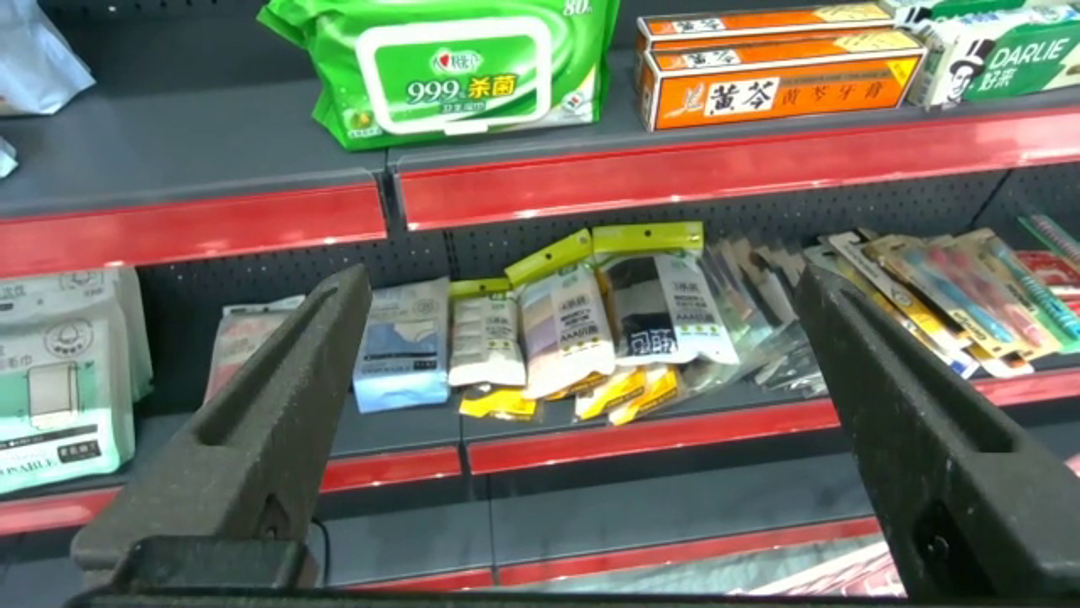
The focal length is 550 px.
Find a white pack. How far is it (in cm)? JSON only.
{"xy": [485, 352], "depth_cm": 71.3}
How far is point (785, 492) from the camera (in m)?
1.00
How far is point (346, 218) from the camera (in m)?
0.38
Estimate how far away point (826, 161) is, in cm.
39.6
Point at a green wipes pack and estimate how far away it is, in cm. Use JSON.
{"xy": [436, 68], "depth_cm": 33.5}
